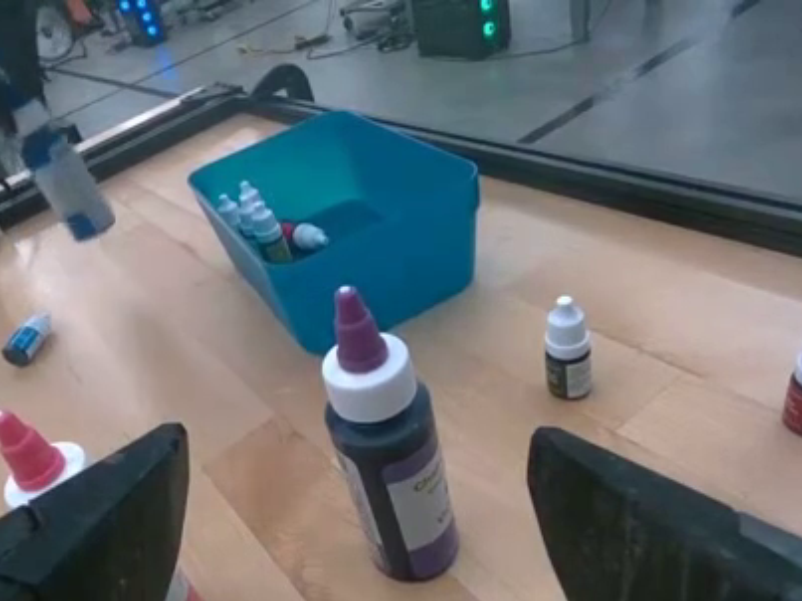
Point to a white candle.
I can't tell, because I don't see any white candle.
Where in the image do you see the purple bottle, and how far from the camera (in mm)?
385,478, 202 mm
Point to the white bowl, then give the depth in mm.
There isn't a white bowl in this view.
